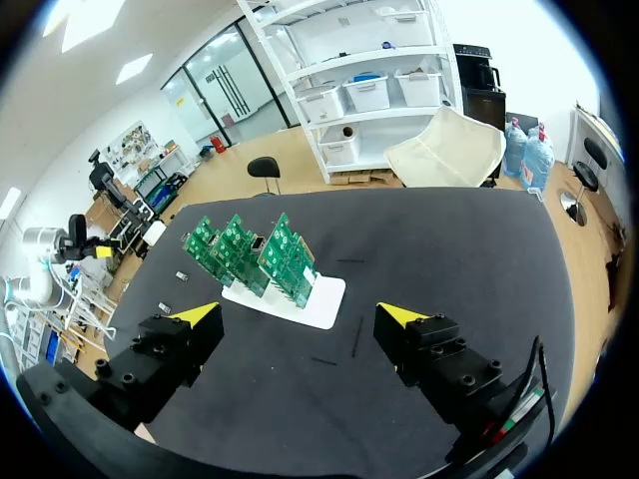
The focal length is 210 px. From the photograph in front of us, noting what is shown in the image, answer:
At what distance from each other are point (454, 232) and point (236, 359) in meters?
0.40

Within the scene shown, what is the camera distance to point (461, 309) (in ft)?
0.66

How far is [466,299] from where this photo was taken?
0.677ft

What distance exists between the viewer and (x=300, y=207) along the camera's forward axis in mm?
469

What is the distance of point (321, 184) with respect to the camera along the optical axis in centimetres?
183.0

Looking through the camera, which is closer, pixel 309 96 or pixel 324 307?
pixel 324 307

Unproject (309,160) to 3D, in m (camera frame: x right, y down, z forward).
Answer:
(0.031, -0.801, 2.228)

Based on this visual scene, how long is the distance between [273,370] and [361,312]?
0.488ft

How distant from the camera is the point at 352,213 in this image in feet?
1.30

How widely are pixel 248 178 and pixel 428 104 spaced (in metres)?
2.14

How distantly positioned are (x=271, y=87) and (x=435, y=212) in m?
3.49

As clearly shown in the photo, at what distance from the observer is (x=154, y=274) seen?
532 mm

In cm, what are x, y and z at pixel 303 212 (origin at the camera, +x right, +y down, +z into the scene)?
(-0.7, -4.5, 45.5)

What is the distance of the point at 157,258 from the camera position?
0.59 meters

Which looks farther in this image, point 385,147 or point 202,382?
point 385,147

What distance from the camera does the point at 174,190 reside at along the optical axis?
3.31 metres

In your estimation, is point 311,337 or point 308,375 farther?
point 311,337

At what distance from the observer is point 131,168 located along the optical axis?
2719mm

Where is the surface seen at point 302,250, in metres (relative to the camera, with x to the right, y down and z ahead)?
(-0.005, 0.023, 0.262)

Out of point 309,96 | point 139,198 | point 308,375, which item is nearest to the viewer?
point 308,375

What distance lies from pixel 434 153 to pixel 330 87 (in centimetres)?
76.5

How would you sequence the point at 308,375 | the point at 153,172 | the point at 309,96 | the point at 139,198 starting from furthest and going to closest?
the point at 153,172
the point at 139,198
the point at 309,96
the point at 308,375

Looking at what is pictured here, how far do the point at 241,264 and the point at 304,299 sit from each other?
0.315 feet
